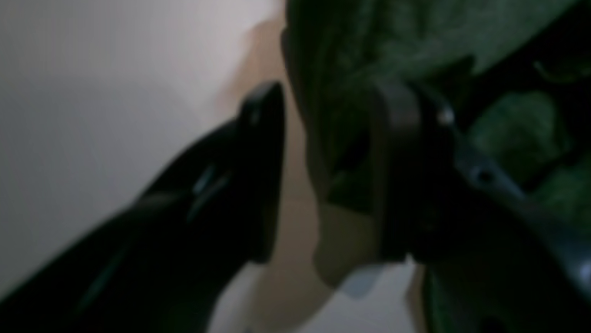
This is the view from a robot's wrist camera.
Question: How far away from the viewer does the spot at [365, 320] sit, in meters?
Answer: 0.168

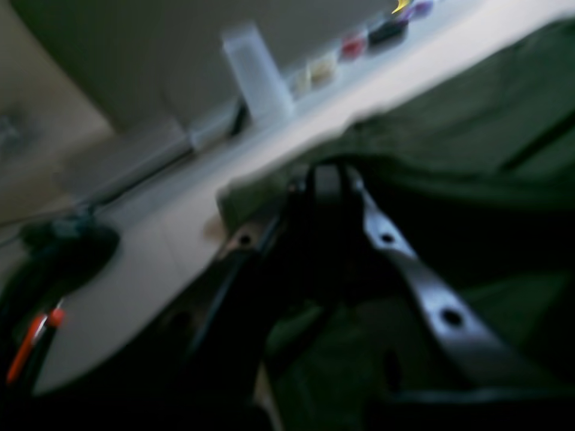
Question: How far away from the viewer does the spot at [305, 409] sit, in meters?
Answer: 0.227

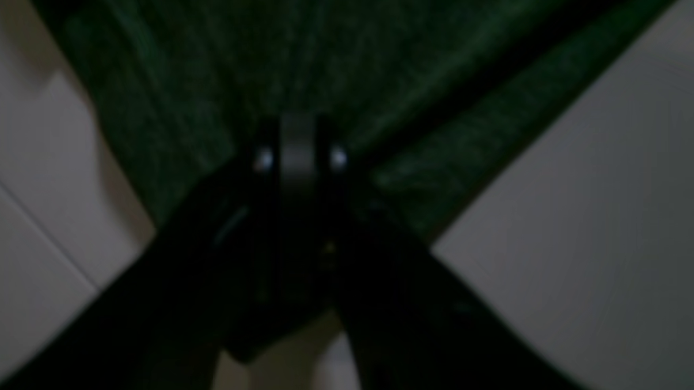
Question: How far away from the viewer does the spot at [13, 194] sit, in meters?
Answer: 0.108

